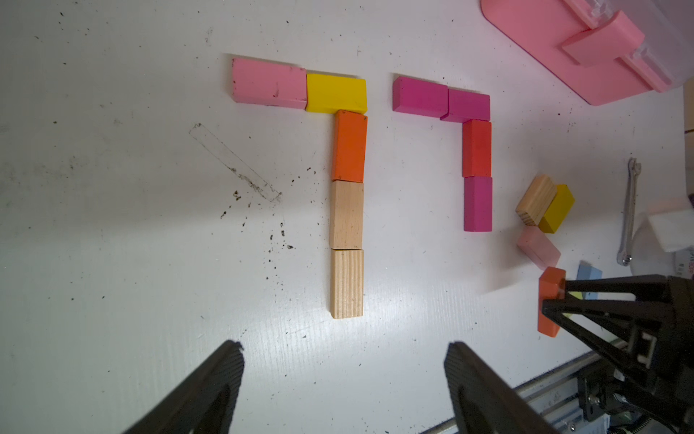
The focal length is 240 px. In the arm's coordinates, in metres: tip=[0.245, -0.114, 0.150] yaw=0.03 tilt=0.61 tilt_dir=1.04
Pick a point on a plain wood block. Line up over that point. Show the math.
Plain wood block: at (345, 192)
Going straight down, the gripper lands at: (294, 280)
Gap right in the picture: about 0.044 m
Gap up in the picture: about 0.076 m
Picture right, in the arm's axes = (cos(yaw), sin(yaw)) = (cos(0.03), sin(0.03)) = (1.000, 0.030)
Picture up, in the arm's axes = (-sin(yaw), cos(yaw)) = (-0.030, 1.000)
Move = gap right * picture right + gap up * picture up = 0.044 * (1.000, 0.030) + 0.076 * (-0.030, 1.000) = (0.042, 0.077) m
New position = tip + move = (0.245, -0.114) + (0.042, 0.077) = (0.287, -0.037) m
Distance to move = sqrt(0.042^2 + 0.077^2) = 0.088 m
Lined up already (within 0.02 m)? 0.088 >= 0.02, so no
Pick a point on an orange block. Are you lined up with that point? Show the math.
Orange block: at (350, 122)
Going straight down, the gripper lands at: (294, 280)
Gap right in the picture: about 0.049 m
Gap up in the picture: about 0.137 m
Picture right, in the arm's axes = (cos(yaw), sin(yaw)) = (cos(0.03), sin(0.03)) = (1.000, 0.030)
Picture up, in the arm's axes = (-sin(yaw), cos(yaw)) = (-0.030, 1.000)
Move = gap right * picture right + gap up * picture up = 0.049 * (1.000, 0.030) + 0.137 * (-0.030, 1.000) = (0.045, 0.138) m
New position = tip + move = (0.245, -0.114) + (0.045, 0.138) = (0.290, 0.024) m
Distance to move = sqrt(0.045^2 + 0.138^2) = 0.145 m
Lined up (within 0.02 m)? 0.145 >= 0.02, so no
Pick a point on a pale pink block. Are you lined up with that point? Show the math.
Pale pink block: at (266, 83)
Going straight down, the gripper lands at: (294, 280)
Gap right in the picture: about -0.026 m
Gap up in the picture: about 0.158 m
Picture right, in the arm's axes = (cos(yaw), sin(yaw)) = (cos(0.03), sin(0.03)) = (1.000, 0.030)
Picture up, in the arm's axes = (-sin(yaw), cos(yaw)) = (-0.030, 1.000)
Move = gap right * picture right + gap up * picture up = -0.026 * (1.000, 0.030) + 0.158 * (-0.030, 1.000) = (-0.031, 0.157) m
New position = tip + move = (0.245, -0.114) + (-0.031, 0.157) = (0.214, 0.043) m
Distance to move = sqrt((-0.031)^2 + 0.157^2) = 0.160 m
Lined up (within 0.02 m)? 0.160 >= 0.02, so no
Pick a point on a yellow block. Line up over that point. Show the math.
Yellow block: at (336, 92)
Going straight down, the gripper lands at: (294, 280)
Gap right in the picture: about 0.035 m
Gap up in the picture: about 0.160 m
Picture right, in the arm's axes = (cos(yaw), sin(yaw)) = (cos(0.03), sin(0.03)) = (1.000, 0.030)
Picture up, in the arm's axes = (-sin(yaw), cos(yaw)) = (-0.030, 1.000)
Move = gap right * picture right + gap up * picture up = 0.035 * (1.000, 0.030) + 0.160 * (-0.030, 1.000) = (0.030, 0.161) m
New position = tip + move = (0.245, -0.114) + (0.030, 0.161) = (0.275, 0.047) m
Distance to move = sqrt(0.030^2 + 0.161^2) = 0.164 m
Lined up already (within 0.02 m)? 0.164 >= 0.02, so no
